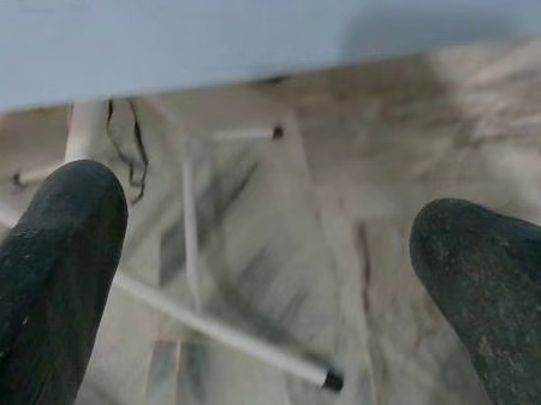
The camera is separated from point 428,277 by 0.101 m.
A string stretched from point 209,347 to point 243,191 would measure 0.311 m.
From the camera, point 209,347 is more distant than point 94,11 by 0.681 m.
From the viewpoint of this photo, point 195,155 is 1.030 m away.
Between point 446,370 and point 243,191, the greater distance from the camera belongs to point 243,191.
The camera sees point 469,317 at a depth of 0.086 m.
